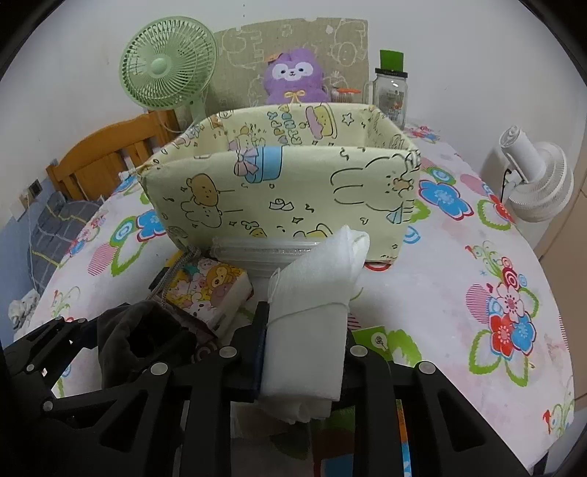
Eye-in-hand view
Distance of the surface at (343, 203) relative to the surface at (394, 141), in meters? 0.065 meters
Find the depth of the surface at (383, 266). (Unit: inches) 7.0 inches
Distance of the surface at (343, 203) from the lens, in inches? 5.3 inches
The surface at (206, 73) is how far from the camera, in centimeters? 31.6 centimeters
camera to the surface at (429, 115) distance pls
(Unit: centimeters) 46.5 centimeters
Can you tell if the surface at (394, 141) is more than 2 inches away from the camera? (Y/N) Y
